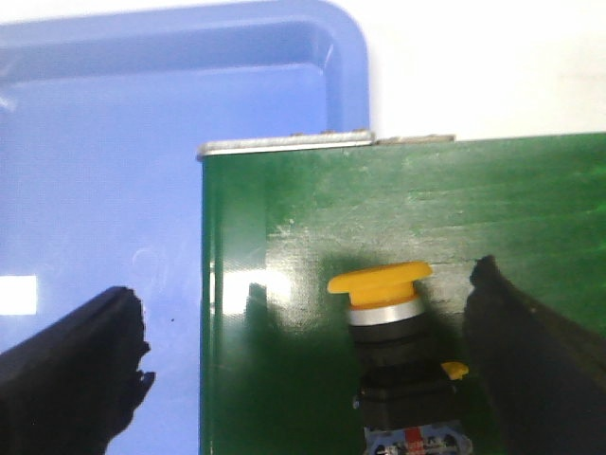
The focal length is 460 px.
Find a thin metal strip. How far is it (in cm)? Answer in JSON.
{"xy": [285, 142], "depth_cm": 20.7}
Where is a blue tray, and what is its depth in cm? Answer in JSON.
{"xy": [115, 171], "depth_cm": 28.5}
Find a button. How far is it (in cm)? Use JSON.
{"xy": [383, 327], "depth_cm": 17.4}
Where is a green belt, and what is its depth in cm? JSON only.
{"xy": [530, 209], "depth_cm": 19.1}
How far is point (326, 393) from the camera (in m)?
0.189
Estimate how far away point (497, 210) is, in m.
0.193
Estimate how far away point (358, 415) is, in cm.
18.6
